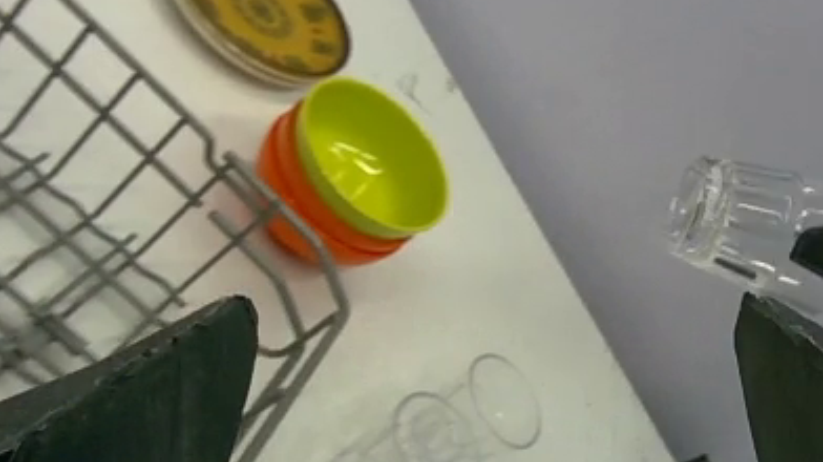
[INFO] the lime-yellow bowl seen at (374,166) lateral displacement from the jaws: 9.8 cm to the left.
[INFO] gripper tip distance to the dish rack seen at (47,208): 35.9 cm.
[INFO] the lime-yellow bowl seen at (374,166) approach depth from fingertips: 32.2 cm.
